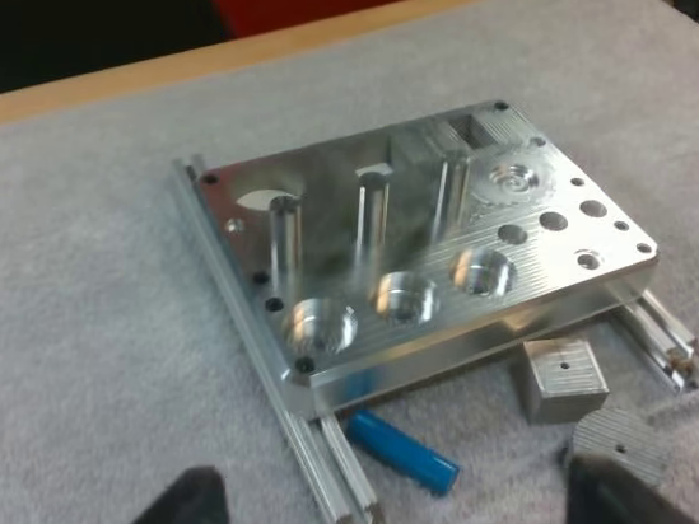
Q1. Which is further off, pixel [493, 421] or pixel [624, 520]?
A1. pixel [493, 421]

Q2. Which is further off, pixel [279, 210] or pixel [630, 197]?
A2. pixel [630, 197]

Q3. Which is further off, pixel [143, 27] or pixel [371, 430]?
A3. pixel [143, 27]

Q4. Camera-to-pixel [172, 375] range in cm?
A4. approximately 46.8 cm

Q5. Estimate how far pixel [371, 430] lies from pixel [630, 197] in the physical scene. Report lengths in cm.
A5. approximately 30.0 cm

